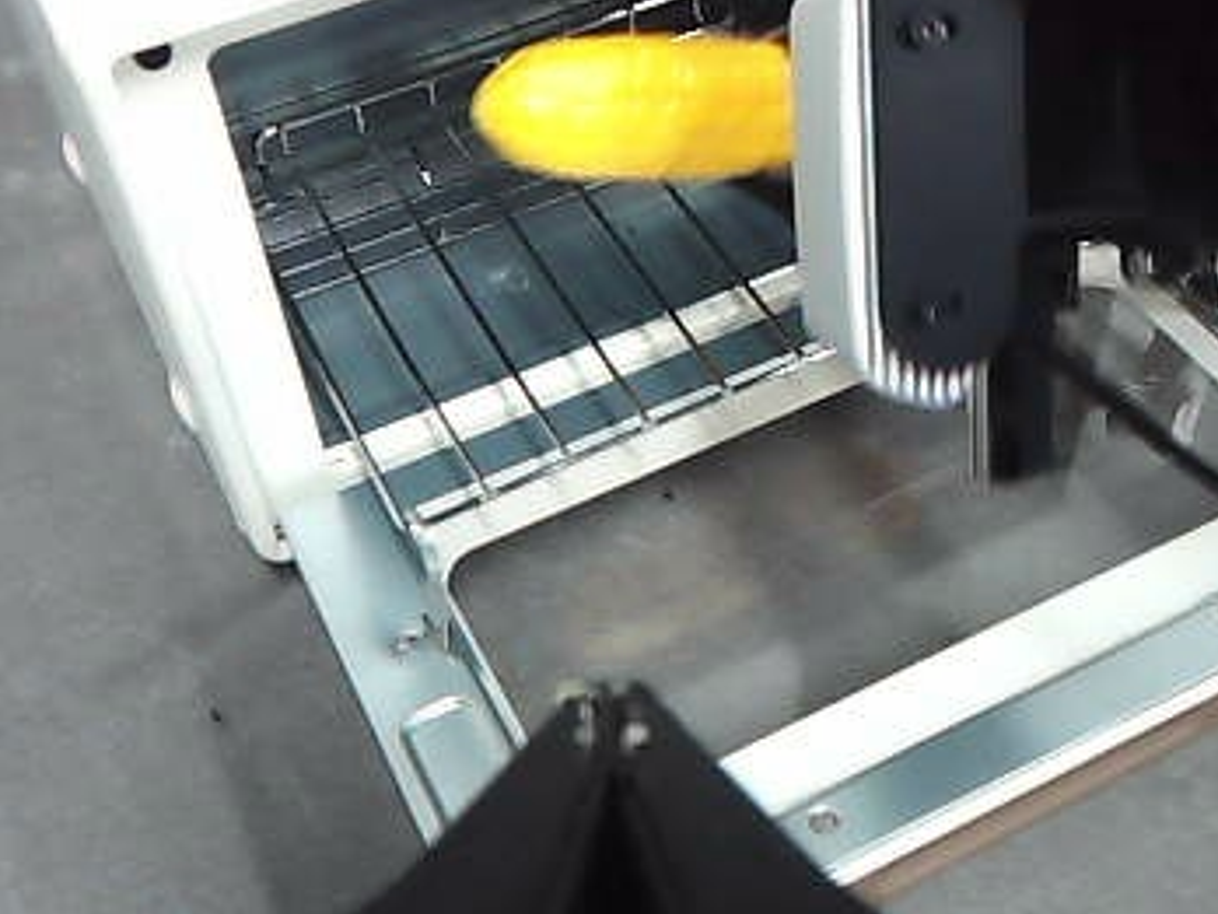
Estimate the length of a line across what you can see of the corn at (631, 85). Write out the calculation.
Actual size: about 3.1 cm
Edges: (631, 33), (631, 180)
Size in pixels = 180 - 33 = 147 px
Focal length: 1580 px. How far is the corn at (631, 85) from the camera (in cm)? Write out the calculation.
Distance from the camera = focal length * actual size / size in pixels = 1580 * 3.1 / 147 = 33.3 cm
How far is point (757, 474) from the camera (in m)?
0.48
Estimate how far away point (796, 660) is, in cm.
44.0
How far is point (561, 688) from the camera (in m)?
0.44
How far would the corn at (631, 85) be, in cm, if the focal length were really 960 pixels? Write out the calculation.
Distance from the camera = focal length * actual size / size in pixels = 960 * 3.1 / 147 = 20.2 cm
